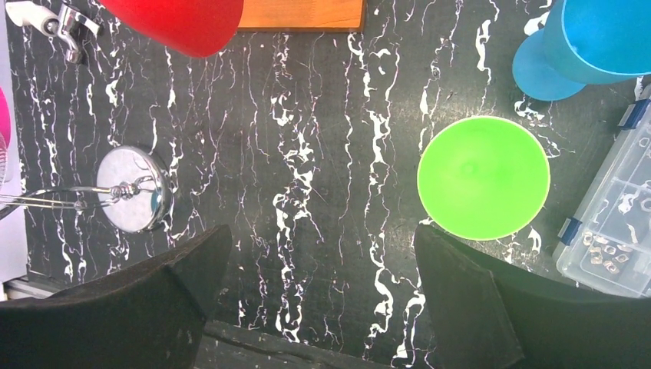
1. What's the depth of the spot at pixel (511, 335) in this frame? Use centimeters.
about 7.2 cm
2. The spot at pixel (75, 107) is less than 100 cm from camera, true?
yes
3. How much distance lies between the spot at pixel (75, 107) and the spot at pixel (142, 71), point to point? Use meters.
about 0.167 m
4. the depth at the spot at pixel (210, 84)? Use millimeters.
about 478 mm
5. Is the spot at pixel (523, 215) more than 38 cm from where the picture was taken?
no
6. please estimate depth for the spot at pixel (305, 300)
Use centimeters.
about 46.9 cm
